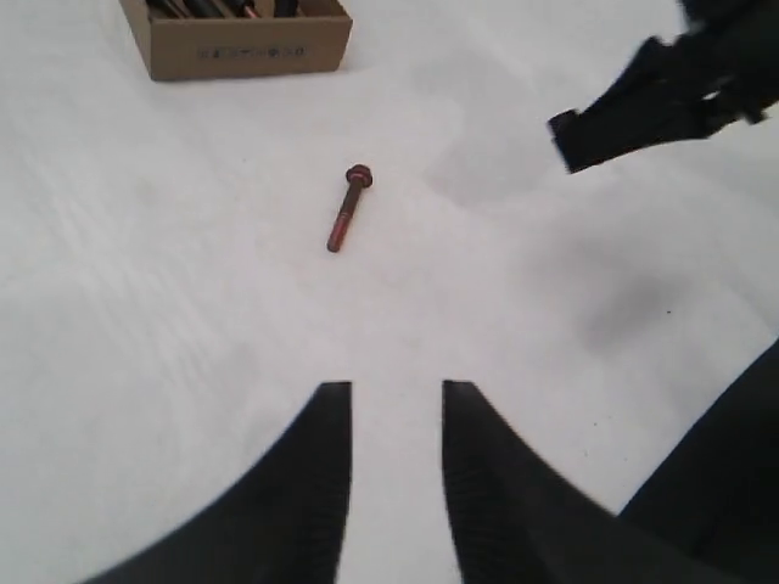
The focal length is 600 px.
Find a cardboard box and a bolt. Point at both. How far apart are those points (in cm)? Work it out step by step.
Cardboard box: at (236, 49), depth ≈ 43.5 cm
Bolt: at (347, 209), depth ≈ 41.3 cm
Gap across the image ≈ 14.2 cm
Depth gap = 43.5 − 41.3 = 2.2 cm
Distance = √(gap across the image² + depth gap²) = √(14.2² + 2.2²) = 14.4 cm
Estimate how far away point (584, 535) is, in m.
0.067
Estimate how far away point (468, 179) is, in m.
0.483
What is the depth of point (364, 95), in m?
0.494
